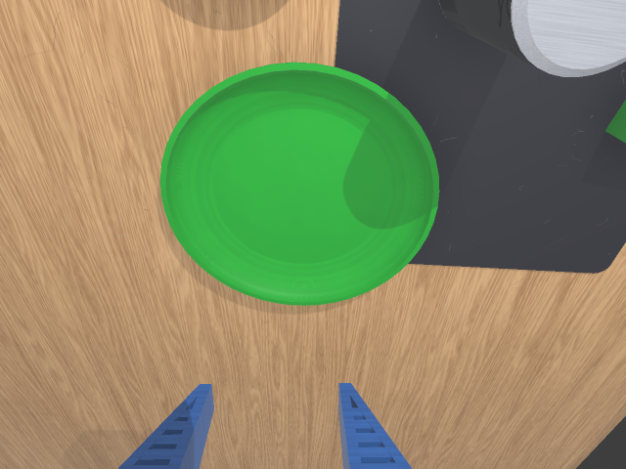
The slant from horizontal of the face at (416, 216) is 35 deg.
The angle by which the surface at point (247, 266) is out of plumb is 67 deg.
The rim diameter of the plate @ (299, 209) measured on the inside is 8 inches.
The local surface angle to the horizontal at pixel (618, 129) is 90 deg.
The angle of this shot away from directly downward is 36 deg.
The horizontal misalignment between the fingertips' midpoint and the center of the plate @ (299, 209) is 2 inches.
